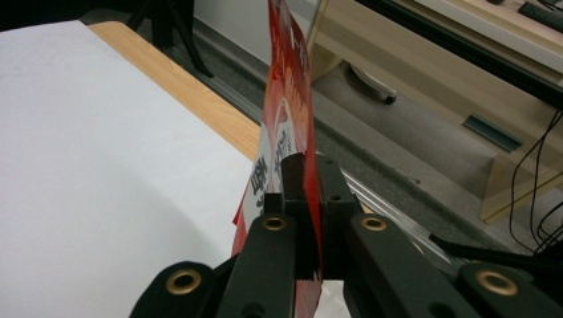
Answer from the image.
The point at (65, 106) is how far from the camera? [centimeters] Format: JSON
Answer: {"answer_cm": 43.7}
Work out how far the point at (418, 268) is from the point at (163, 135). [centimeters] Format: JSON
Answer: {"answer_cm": 44.5}
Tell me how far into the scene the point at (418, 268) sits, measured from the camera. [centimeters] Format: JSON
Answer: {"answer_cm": 5.6}
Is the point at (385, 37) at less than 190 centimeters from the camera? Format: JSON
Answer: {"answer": true}
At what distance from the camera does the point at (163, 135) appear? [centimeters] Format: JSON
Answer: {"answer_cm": 44.6}
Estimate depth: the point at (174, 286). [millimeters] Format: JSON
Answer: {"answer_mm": 57}
